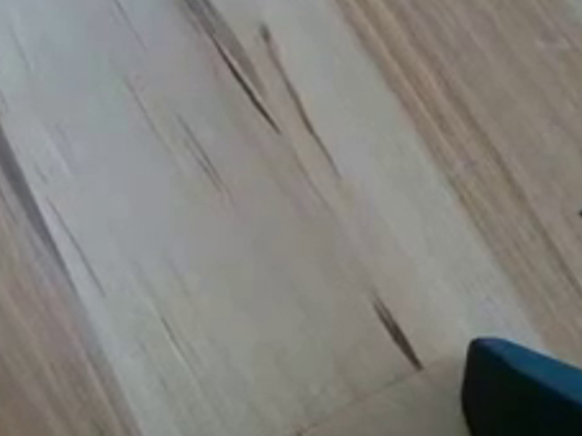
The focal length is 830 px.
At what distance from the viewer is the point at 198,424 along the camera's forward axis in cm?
11.6

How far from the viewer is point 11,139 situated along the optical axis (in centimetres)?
12.6

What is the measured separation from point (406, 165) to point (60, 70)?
0.056 m

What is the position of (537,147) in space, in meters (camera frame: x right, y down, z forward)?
(0.036, -0.010, 0.132)

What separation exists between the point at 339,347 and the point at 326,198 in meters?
0.022

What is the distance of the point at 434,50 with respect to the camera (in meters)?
0.136

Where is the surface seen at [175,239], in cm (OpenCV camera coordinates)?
(-1.7, 0.3, 12.3)

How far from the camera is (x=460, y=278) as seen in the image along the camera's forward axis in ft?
0.410

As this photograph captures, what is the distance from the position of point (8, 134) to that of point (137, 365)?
42 mm

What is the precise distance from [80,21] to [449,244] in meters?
0.067

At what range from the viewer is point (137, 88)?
0.130m

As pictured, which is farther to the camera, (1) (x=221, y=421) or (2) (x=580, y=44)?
(2) (x=580, y=44)

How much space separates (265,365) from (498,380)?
0.031 metres

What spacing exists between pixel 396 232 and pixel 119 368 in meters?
0.045

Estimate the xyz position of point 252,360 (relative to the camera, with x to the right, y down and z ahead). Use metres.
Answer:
(-0.006, 0.020, 0.119)

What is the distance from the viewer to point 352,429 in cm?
11.7

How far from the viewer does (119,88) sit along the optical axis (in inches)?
5.10

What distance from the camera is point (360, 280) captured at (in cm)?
12.4

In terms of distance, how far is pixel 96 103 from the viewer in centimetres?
12.9
